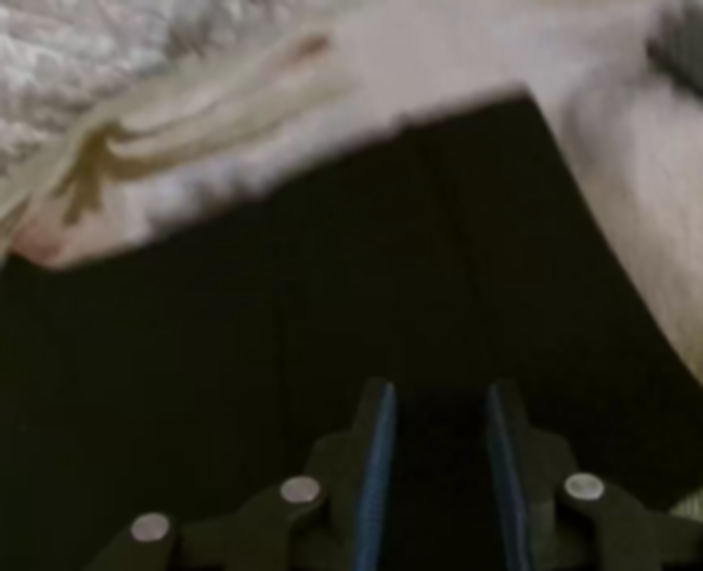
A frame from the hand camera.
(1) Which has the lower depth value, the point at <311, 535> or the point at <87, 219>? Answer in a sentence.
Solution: Comparing the point at <311, 535> and the point at <87, 219>, the smaller distance from the camera belongs to the point at <311, 535>.
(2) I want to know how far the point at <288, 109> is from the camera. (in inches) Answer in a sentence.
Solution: Looking through the camera, the point at <288, 109> is about 11.8 inches away.
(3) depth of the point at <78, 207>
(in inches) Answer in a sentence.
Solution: The distance between the lens and the point at <78, 207> is 13.4 inches.
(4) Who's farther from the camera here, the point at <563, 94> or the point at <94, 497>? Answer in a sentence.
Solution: Out of the point at <563, 94> and the point at <94, 497>, the one further from the camera is the point at <563, 94>.
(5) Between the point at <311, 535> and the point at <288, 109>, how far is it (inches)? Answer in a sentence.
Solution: The estimated distance from the point at <311, 535> to the point at <288, 109> is 10.8 inches.
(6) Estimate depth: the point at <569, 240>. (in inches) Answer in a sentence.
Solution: Along the camera's viewing axis, the point at <569, 240> is 5.7 inches out.
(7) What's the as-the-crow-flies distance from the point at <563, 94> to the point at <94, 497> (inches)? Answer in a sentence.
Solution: As the crow flies, the point at <563, 94> to the point at <94, 497> is 10.2 inches.
